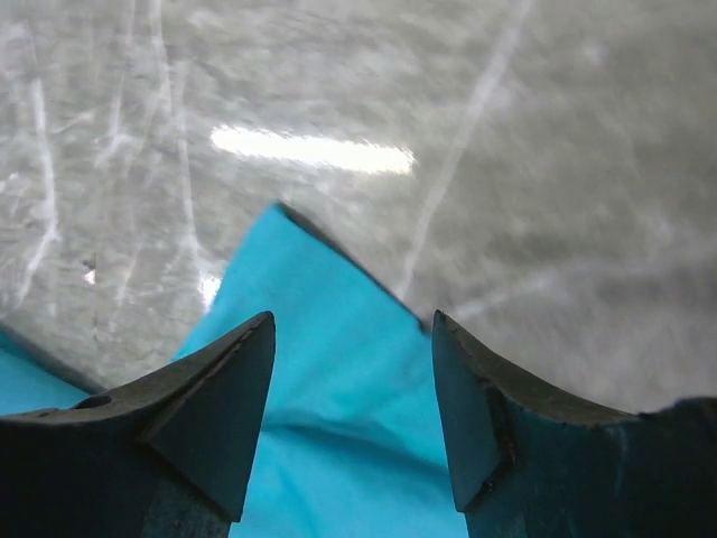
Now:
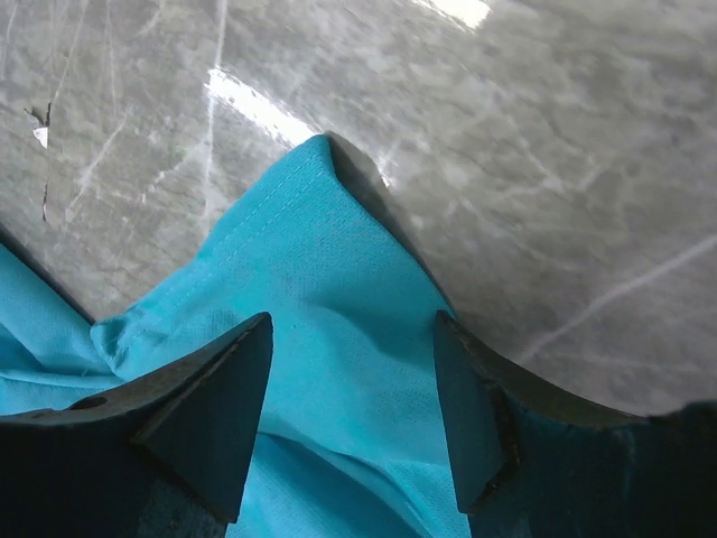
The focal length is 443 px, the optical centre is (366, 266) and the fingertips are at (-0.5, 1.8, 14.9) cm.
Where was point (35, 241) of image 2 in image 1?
[89, 361]
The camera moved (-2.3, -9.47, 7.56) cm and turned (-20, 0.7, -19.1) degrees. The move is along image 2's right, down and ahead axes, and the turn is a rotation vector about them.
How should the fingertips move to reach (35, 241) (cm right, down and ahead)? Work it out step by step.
Same point in image 1: (89, 361)
Lens distortion: small
With the camera's turn undone = (89, 361) rotated by (20, -0.7, 19.1) degrees = (85, 107)
Disparity in y = 107 − 241 = -134 px
Pixels from centre = 107 − 266 = -159 px
Depth = (focal length × move down − pixels from centre × move ahead) / disparity = (443 × (-9.47) − (-159) × 7.56) / (-134) = (-4195.21 − (-1202.04)) / (-134) = -2993.17 / (-134) = 22.3 cm
Right of the camera ≈ -16.9 cm
Down from the camera ≈ -1.3 cm
From the fingertips = (right, down, depth) − fingertips = (-16.9, -1.3, 22.3) − (-0.5, 1.8, 14.9) = (-16.4, -3.1, 7.4) cm
Between the fingers? no
